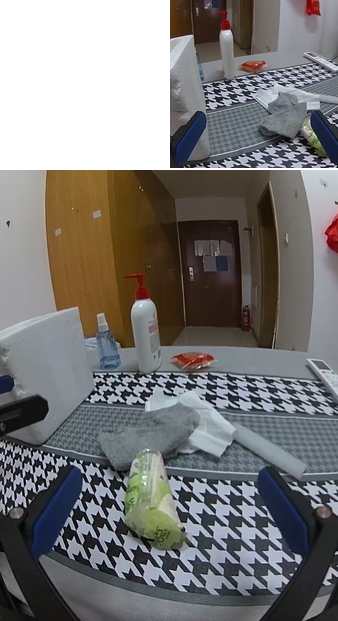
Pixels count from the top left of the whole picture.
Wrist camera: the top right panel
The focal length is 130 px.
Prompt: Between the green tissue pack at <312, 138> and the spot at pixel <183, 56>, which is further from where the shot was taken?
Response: green tissue pack at <312, 138>

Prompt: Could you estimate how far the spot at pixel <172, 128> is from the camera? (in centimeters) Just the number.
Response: 11.6

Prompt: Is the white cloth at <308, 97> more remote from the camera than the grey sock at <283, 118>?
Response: yes

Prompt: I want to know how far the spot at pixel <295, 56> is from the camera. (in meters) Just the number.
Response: 0.550

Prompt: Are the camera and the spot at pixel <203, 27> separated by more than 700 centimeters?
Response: no

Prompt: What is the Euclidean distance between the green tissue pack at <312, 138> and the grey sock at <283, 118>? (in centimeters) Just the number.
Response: 6.7

